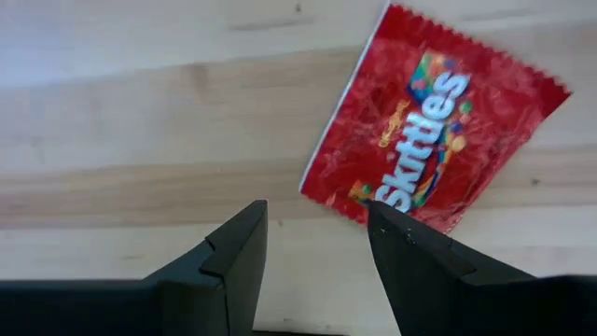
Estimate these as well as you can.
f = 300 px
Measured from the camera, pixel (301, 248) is 14.6 cm away.
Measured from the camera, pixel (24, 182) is 16.5 cm away.
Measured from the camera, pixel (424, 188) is 12.1 cm away.
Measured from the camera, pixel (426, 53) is 11.0 cm away.
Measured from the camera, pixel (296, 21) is 11.7 cm away.
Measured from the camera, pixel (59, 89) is 14.4 cm away.
